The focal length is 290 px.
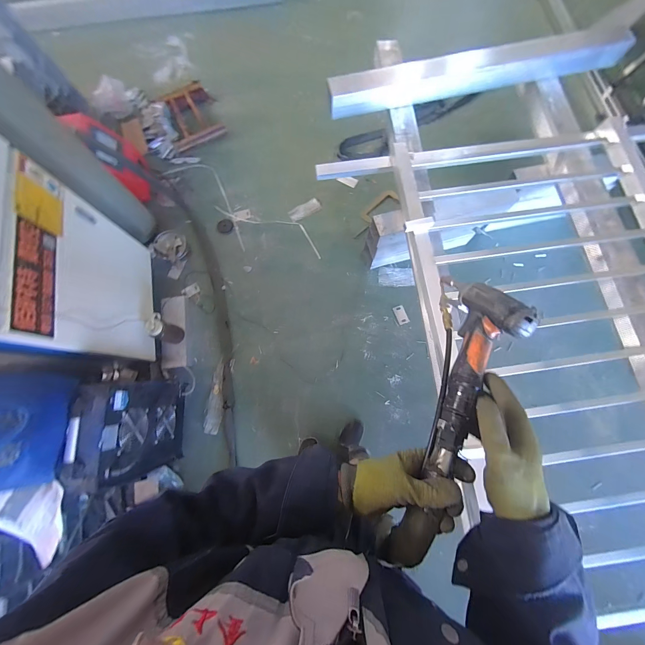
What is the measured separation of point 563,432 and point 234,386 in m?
1.451

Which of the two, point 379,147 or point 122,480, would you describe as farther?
point 379,147

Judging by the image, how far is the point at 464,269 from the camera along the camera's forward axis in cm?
147.9

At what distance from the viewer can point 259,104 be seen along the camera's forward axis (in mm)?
1515

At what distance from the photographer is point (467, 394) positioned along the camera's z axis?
379 millimetres

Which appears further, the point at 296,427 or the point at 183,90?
the point at 183,90

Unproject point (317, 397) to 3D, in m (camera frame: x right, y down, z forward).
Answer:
(-0.021, 0.348, 1.330)

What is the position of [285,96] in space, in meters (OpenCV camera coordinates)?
(-0.197, -1.215, 1.535)

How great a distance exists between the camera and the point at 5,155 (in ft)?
2.298

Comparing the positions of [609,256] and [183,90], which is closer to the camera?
[609,256]

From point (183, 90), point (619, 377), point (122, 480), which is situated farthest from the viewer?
point (183, 90)

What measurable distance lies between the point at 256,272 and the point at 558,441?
5.148 ft

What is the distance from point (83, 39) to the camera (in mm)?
1330

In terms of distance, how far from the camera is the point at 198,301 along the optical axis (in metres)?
1.376

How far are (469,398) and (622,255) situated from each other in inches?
43.90

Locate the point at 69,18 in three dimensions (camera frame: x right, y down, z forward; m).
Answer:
(-1.126, -1.356, 1.272)

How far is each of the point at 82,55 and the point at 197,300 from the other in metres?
1.265

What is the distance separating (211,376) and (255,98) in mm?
1463

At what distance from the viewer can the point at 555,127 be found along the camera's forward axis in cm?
113.6

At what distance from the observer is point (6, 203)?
0.700 meters

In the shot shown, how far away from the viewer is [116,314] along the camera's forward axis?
1.027 m

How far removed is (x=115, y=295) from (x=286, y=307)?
0.682 m

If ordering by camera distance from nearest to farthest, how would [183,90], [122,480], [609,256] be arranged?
[122,480], [609,256], [183,90]
